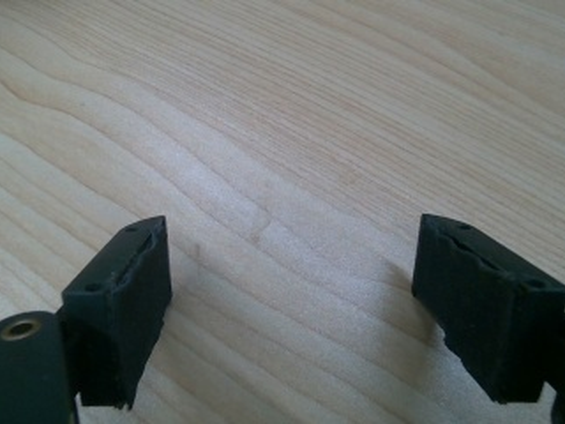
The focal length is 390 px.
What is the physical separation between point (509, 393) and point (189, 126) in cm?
11.6

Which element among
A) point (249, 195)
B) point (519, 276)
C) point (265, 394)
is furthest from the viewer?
point (249, 195)

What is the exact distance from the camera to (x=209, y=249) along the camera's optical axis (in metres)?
0.111

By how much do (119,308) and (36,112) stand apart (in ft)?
0.367

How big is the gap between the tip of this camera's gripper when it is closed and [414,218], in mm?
39

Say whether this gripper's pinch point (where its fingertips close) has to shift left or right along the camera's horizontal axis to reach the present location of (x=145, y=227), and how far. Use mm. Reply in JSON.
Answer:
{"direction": "left", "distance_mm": 32}

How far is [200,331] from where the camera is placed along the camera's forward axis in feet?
0.324

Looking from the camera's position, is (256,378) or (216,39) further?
(216,39)

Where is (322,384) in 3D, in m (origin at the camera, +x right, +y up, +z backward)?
(0.010, -0.042, -0.094)

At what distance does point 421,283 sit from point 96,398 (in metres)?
0.076

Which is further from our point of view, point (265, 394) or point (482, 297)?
point (265, 394)

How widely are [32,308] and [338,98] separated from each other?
0.397ft

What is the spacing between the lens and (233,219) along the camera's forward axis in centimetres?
11.6

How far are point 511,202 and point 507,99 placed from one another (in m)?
0.047

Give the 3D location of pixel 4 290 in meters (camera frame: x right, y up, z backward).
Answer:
(-0.077, -0.022, -0.101)

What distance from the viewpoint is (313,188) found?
0.407ft

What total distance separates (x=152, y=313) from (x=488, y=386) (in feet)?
0.206

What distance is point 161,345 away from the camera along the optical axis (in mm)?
97

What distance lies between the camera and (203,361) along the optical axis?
9.5 cm

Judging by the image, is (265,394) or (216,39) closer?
(265,394)

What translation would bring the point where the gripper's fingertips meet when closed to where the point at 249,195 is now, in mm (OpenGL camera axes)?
(-12, 12, -9)

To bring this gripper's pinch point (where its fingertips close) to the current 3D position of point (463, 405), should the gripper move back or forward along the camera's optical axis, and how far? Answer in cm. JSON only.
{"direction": "back", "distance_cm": 1.9}

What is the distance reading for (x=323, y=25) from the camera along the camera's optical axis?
168mm

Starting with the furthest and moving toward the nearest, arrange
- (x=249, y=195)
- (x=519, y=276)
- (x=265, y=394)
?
(x=249, y=195) → (x=265, y=394) → (x=519, y=276)

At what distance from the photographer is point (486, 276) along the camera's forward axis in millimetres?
68

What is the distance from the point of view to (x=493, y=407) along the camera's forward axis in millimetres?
91

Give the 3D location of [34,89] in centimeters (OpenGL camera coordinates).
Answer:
(-9.5, 4.7, -14.0)
